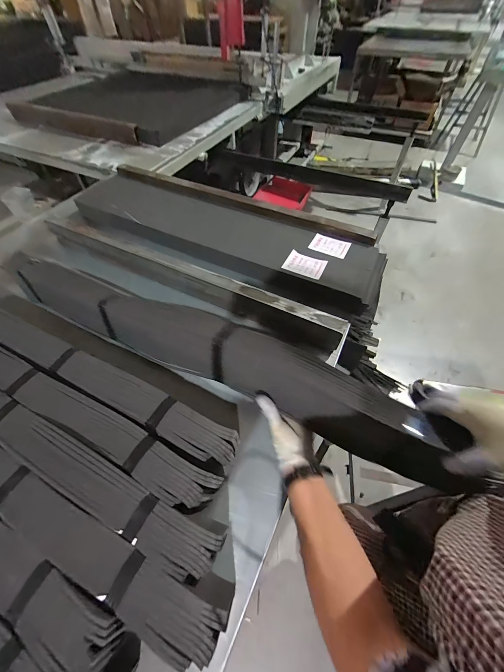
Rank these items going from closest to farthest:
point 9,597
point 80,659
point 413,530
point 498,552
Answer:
point 498,552, point 80,659, point 9,597, point 413,530

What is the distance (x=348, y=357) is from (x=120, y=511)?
4.607 ft

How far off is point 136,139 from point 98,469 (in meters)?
1.553

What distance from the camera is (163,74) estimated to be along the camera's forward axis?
194.9 centimetres

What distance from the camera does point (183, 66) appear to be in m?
1.883

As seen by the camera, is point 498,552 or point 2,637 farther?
point 2,637

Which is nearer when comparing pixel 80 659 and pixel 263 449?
pixel 80 659

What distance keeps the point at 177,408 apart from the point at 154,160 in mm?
1375

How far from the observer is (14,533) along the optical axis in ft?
1.093

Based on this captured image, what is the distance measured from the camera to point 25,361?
1.593 feet

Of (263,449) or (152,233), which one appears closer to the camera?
(263,449)

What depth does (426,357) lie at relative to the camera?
65.72 inches

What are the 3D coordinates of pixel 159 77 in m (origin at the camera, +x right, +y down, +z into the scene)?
(-0.704, -1.954, 1.987)

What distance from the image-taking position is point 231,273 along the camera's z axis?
811mm

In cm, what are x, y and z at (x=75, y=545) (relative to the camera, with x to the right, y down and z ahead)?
(-22.2, 26.2, 32.7)

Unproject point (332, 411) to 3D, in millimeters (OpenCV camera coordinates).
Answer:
(120, 114, 402)

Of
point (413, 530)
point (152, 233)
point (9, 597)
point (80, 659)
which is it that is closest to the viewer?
point (80, 659)

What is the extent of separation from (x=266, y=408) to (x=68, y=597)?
32.4cm

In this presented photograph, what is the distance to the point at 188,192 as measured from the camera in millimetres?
934

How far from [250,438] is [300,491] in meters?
0.152

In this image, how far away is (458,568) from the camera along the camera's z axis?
19.1 centimetres

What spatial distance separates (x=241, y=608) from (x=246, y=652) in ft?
3.031

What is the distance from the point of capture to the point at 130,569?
1.035 ft
